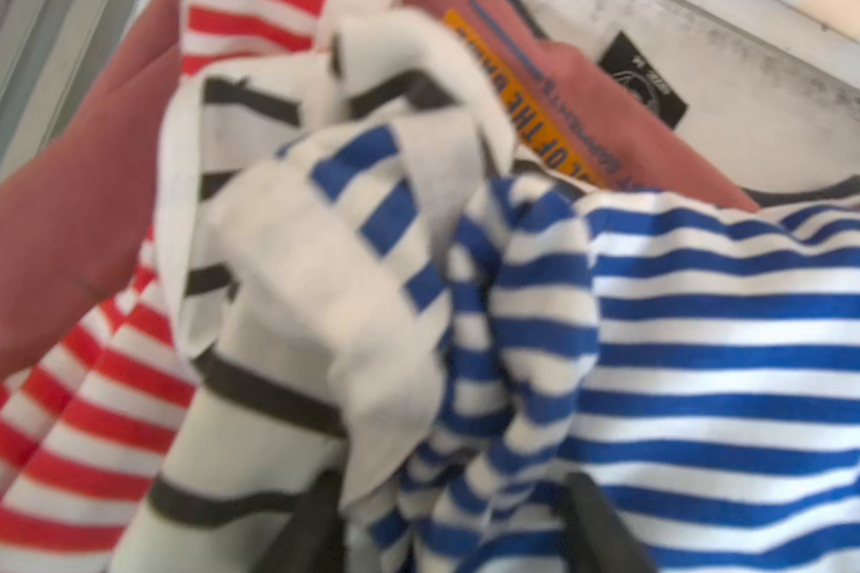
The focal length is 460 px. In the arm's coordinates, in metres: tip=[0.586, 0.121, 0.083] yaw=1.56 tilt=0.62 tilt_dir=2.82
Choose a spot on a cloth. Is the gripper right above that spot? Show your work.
Cloth: at (812, 381)
Going straight down, the gripper lands at: (456, 496)
Offset right in the image ≈ 0.075 m
Offset up in the image ≈ 0.022 m
Image right, in the arm's axes = (cos(yaw), sin(yaw)) = (cos(1.56), sin(1.56)) = (0.011, 1.000)
Image up, in the arm's axes = (-sin(yaw), cos(yaw)) = (-1.000, 0.011)
Move = offset right × image right + offset up × image up = 0.075 × (0.011, 1.000) + 0.022 × (-1.000, 0.011) = (-0.021, 0.075) m
Goal = tip + move = (0.586, 0.121) + (-0.021, 0.075) = (0.565, 0.196) m
Length of the move = √((-0.021)² + 0.075²) = 0.078 m
Lined up (within 0.02 m)? 0.078 ≥ 0.02, so no
